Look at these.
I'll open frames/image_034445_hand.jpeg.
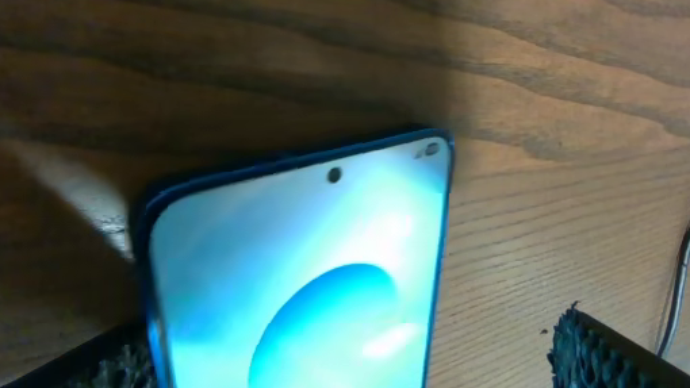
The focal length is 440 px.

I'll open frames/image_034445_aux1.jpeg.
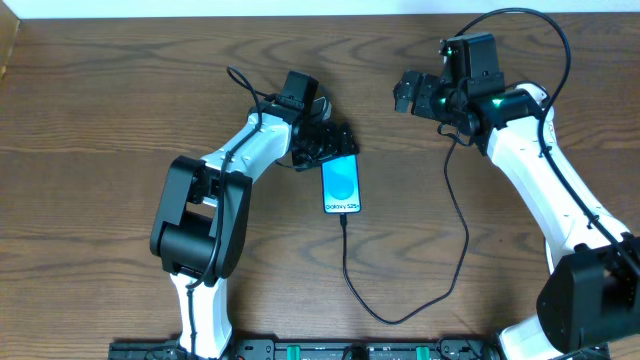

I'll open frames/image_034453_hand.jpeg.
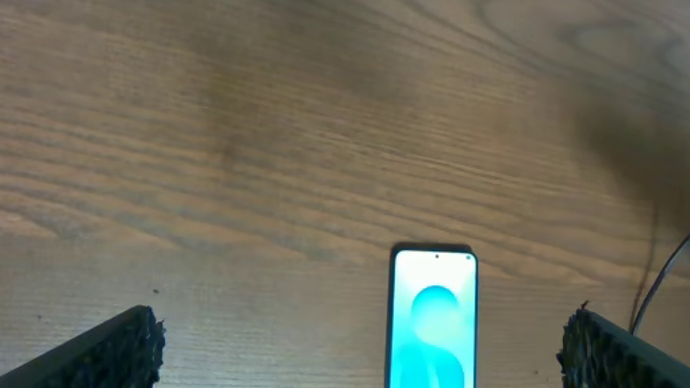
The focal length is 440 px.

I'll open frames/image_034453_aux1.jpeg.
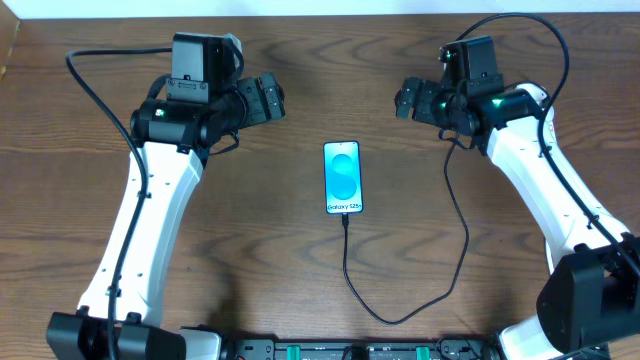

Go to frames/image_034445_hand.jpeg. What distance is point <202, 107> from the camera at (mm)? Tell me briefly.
Roughly 84 mm from the viewpoint.

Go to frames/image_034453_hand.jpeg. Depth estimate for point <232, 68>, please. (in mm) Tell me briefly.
Estimated at 329 mm.

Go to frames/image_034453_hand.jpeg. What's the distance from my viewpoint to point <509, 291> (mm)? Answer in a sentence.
Point <509, 291> sits about 381 mm away.

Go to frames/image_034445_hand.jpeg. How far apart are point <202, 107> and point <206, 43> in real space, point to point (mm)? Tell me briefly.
Estimated: 12 mm.

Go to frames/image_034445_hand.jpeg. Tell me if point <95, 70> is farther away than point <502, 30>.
No

